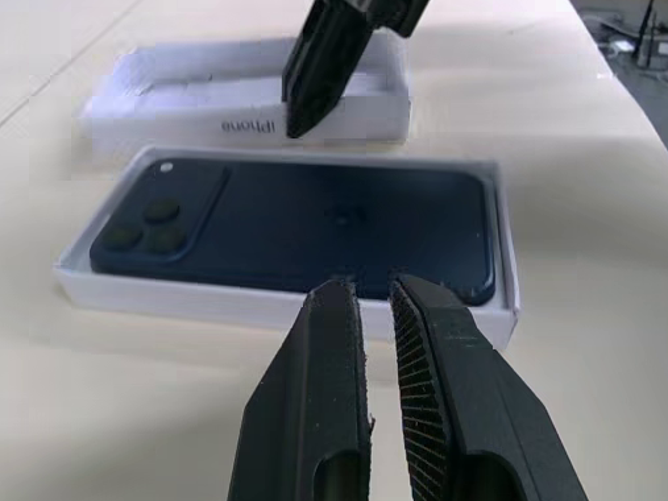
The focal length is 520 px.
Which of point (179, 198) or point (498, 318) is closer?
point (498, 318)

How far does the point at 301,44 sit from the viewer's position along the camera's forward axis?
261 mm

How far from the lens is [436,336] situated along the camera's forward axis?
7.3 centimetres

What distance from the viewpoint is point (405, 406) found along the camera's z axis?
8.0cm

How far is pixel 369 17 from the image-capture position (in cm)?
23.0

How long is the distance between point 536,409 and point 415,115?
25.7 cm

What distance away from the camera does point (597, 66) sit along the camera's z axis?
0.346 m

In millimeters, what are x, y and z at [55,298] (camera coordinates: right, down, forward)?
(-112, 19, 207)

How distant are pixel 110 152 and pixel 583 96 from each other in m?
0.280

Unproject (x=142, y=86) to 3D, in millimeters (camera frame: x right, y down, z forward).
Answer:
(-124, -107, 333)

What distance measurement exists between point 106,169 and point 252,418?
0.245 meters

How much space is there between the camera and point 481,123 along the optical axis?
295 millimetres

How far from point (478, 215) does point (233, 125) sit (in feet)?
0.480

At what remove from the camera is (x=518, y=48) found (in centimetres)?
36.8

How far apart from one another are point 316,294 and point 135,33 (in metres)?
0.410

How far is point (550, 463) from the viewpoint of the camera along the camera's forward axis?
6.0 cm

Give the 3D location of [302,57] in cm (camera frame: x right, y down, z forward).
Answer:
(-1.6, -9.6, 25.6)

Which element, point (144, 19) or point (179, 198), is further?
point (144, 19)

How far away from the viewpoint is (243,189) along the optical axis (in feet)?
0.747

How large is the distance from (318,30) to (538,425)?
22.0cm

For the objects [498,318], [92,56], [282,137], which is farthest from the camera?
[92,56]

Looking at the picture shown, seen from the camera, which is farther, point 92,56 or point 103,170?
point 92,56

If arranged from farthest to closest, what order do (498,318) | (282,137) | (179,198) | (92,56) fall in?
(92,56) → (282,137) → (179,198) → (498,318)
